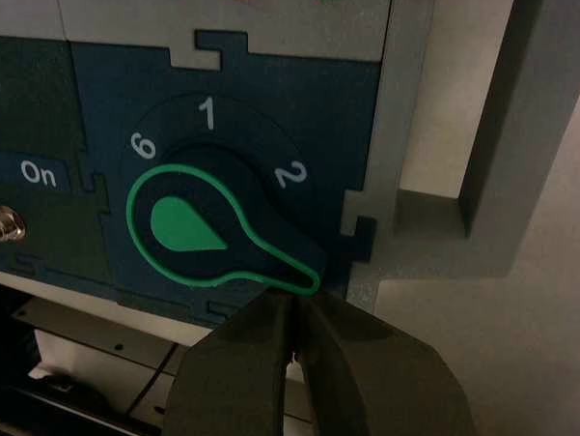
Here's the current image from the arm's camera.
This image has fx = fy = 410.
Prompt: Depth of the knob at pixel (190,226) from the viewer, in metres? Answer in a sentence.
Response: The depth is 0.123 metres.

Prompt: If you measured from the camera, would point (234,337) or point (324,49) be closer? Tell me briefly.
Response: Point (234,337), I think.

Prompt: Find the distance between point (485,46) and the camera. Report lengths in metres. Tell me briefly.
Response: Maybe 0.177 metres.

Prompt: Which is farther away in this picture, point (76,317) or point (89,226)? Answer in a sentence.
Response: Point (76,317) is further.

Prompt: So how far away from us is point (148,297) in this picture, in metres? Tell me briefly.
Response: About 0.174 metres from the camera.

